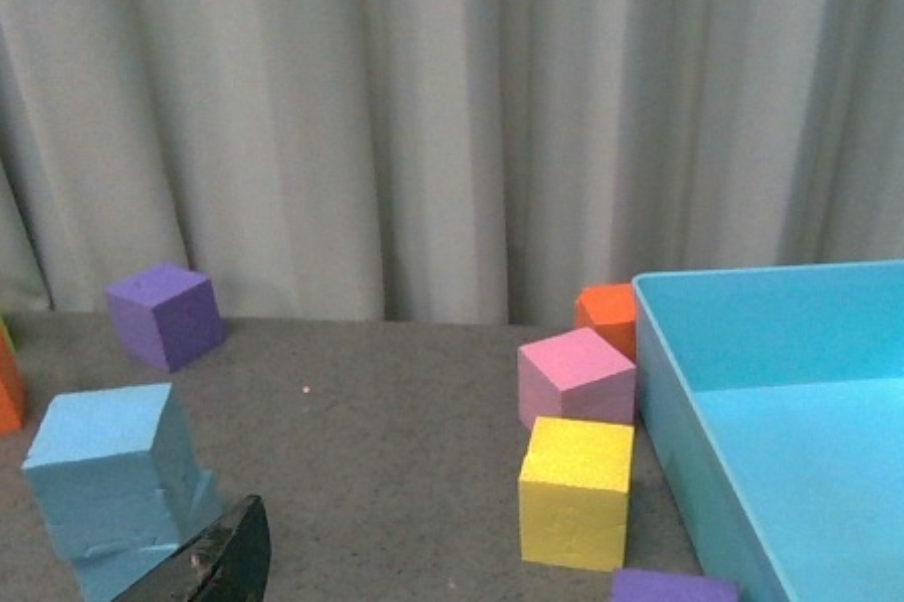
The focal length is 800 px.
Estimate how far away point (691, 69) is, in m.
0.647
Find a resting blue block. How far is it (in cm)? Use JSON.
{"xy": [115, 478], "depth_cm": 37.1}
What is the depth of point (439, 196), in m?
0.648
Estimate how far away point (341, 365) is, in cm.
64.7
